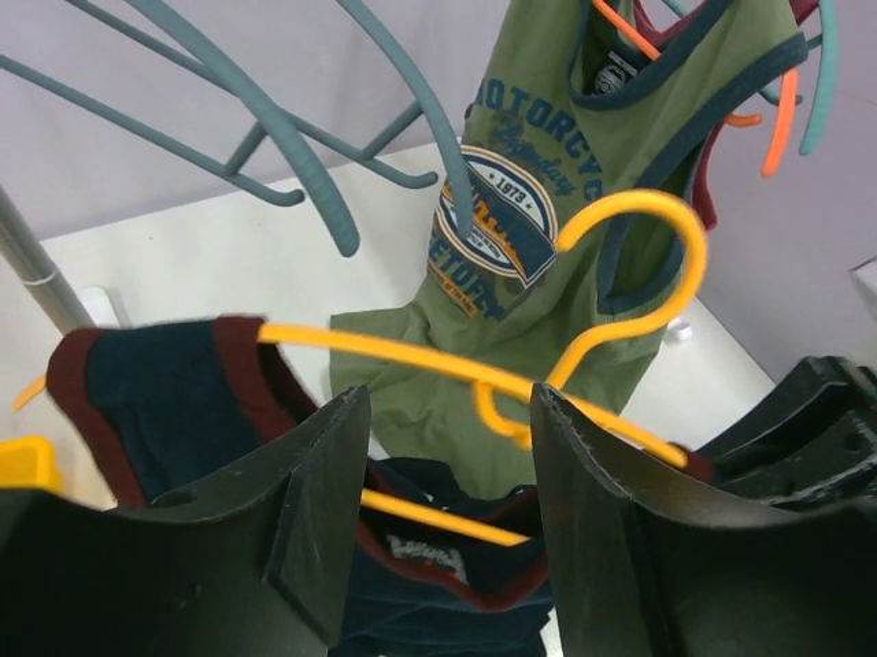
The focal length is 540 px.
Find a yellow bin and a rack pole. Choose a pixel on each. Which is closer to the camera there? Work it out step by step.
Yellow bin: at (29, 466), depth ≈ 51.0 cm
Rack pole: at (22, 252), depth ≈ 34.0 cm
Compare the depths: 34.0 < 51.0
Closer to the camera: rack pole
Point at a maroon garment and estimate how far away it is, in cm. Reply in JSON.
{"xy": [668, 33], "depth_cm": 38.2}
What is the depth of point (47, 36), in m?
0.53
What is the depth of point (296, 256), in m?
0.73
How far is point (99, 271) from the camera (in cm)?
67.2
